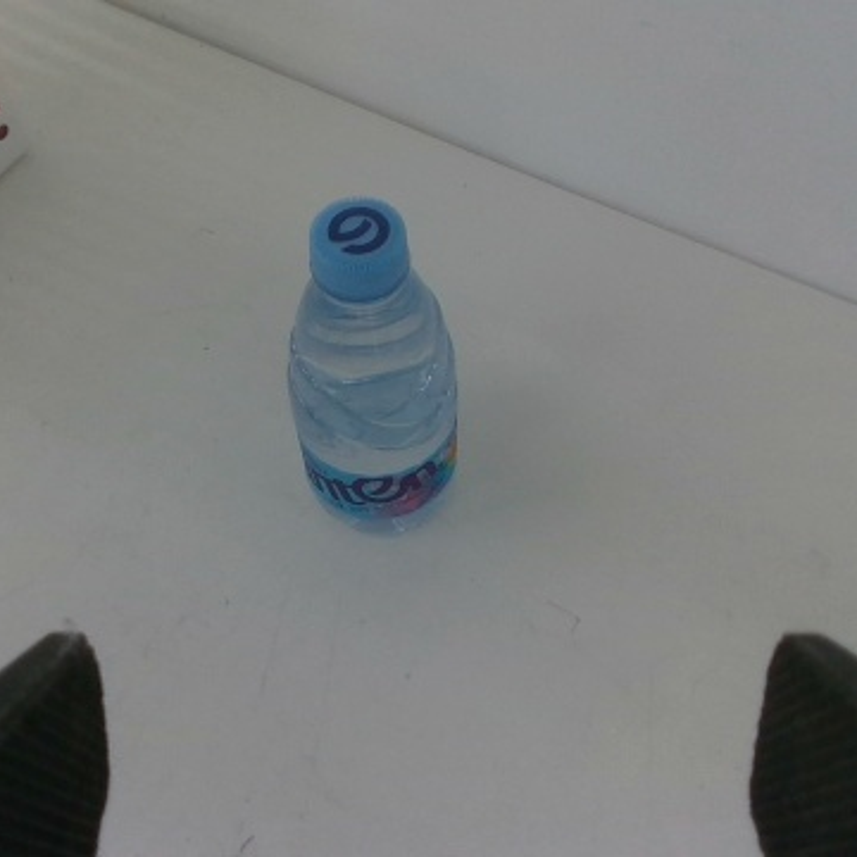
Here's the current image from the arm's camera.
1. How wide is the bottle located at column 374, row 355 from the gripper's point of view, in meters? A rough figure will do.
Approximately 0.06 meters.
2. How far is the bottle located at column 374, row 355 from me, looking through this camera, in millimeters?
The depth is 353 millimeters.
